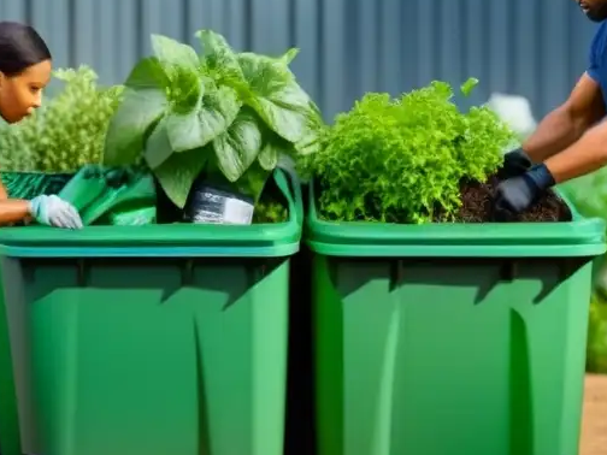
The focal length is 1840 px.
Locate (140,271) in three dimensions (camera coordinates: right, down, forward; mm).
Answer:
(-465, 125, 5239)

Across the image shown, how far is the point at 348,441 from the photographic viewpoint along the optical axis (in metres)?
5.35

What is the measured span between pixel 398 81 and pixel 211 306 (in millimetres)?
7632

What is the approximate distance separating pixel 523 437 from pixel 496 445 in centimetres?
8

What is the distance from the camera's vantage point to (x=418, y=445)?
5.36 m

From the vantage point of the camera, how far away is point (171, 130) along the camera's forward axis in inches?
209

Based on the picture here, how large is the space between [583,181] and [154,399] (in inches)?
243

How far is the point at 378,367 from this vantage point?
5.29 metres

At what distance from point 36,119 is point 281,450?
4.80ft

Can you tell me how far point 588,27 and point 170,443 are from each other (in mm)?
8068

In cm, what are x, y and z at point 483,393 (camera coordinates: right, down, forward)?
(52, 48, 533)

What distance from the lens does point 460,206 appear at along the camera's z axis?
17.7ft

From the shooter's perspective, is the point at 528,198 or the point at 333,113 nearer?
the point at 528,198

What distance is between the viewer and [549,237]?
521cm

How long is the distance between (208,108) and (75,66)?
726 cm

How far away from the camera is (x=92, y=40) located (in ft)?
41.5

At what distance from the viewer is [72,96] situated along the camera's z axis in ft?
20.0

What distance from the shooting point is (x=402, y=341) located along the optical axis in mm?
5296

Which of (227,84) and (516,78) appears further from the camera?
(516,78)

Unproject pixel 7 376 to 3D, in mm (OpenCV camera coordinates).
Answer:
(-898, 452, 5595)

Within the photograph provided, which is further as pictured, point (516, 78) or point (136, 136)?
point (516, 78)
